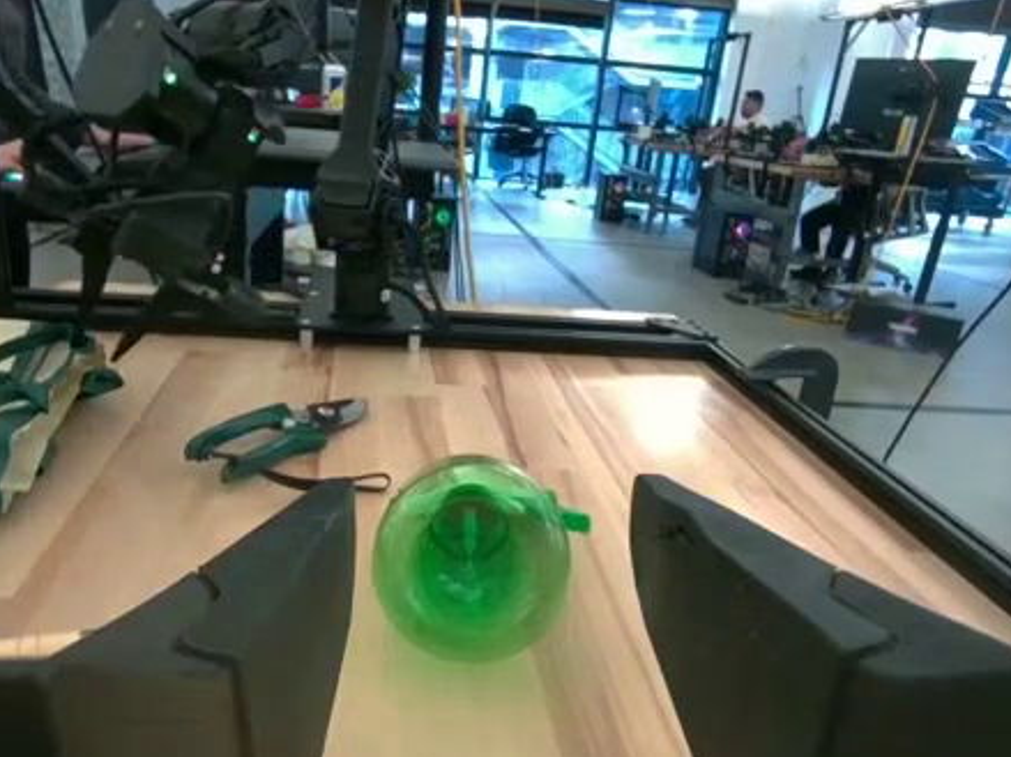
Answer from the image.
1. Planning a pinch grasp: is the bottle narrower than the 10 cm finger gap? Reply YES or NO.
YES
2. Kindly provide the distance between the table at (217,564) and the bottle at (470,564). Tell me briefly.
approx 28.9 cm
